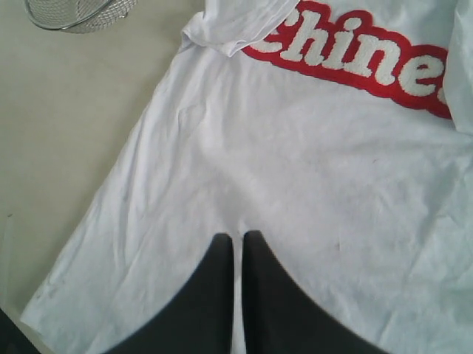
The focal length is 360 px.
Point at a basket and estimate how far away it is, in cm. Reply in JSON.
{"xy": [84, 20], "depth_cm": 48.6}
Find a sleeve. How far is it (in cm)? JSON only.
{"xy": [229, 25], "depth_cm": 45.3}
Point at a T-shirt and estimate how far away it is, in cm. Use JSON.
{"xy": [296, 123], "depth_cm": 38.9}
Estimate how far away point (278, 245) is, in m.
0.354
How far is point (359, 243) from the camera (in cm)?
33.2
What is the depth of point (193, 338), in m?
0.062
